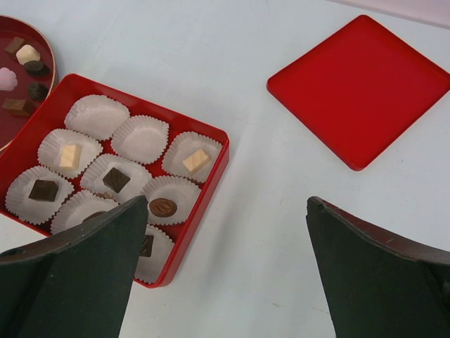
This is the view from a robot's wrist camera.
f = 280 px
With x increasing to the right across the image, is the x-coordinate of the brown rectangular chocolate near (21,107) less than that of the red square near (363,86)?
yes
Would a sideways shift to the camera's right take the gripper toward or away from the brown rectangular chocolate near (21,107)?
away from
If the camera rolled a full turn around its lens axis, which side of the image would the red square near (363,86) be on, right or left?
right
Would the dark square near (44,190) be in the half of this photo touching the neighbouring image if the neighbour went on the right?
no
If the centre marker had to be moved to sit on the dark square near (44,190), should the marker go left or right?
left
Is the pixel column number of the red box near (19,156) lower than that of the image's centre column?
yes
